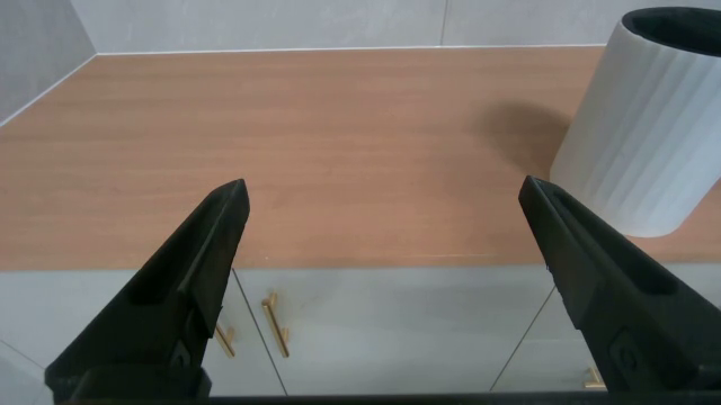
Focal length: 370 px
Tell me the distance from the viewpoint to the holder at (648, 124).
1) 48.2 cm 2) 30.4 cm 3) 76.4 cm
2)
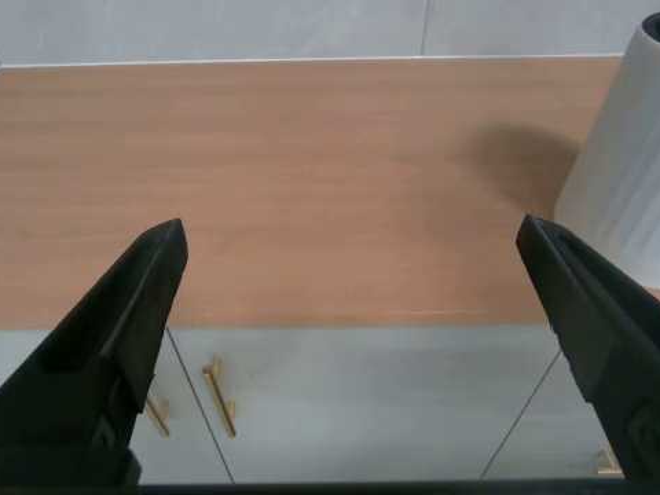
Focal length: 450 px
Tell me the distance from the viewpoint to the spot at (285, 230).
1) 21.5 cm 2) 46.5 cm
2)
